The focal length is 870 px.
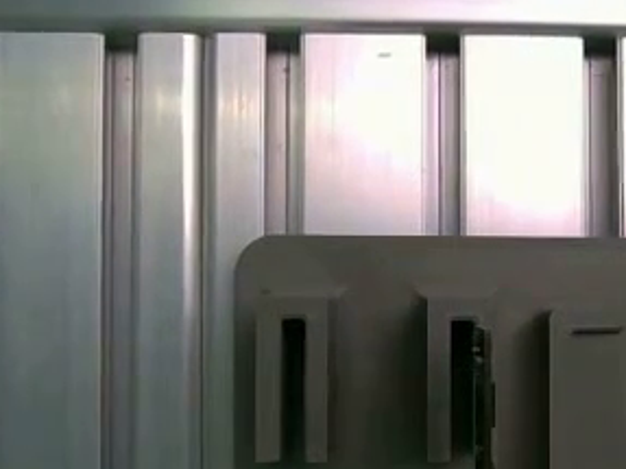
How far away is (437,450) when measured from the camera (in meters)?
0.193

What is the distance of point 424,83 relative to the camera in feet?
0.702

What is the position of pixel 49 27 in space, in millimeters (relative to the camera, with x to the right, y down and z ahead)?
(-64, -50, 224)

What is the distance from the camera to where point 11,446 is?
0.701 ft

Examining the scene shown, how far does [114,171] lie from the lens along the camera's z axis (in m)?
0.221

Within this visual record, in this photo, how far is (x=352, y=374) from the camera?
8.01 inches

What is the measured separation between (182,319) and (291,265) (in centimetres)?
3.0

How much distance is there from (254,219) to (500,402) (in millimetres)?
74

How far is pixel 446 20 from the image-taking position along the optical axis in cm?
21.4

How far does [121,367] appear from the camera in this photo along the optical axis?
21.4 centimetres

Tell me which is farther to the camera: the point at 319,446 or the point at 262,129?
the point at 262,129

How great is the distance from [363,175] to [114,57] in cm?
6.9

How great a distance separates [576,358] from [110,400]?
111mm

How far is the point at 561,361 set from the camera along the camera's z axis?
7.47 inches

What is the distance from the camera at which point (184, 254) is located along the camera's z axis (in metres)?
0.215

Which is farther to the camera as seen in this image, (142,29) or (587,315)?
(142,29)

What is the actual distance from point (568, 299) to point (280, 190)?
7.5 cm

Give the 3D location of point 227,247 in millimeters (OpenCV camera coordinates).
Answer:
(-20, 3, 214)

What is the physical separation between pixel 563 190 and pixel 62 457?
0.450 ft

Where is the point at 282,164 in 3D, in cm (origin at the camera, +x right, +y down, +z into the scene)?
(-0.7, -1.7, 21.7)
